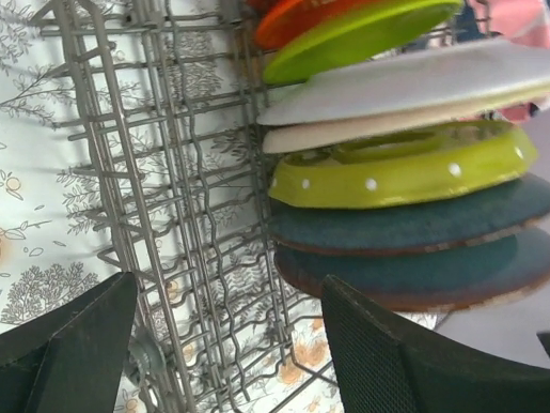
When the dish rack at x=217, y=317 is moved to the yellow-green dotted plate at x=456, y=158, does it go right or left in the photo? right
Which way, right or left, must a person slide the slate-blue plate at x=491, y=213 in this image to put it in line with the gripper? left
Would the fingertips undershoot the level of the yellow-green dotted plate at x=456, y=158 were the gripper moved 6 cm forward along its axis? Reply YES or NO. YES
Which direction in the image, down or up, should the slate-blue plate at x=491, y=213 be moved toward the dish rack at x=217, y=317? down
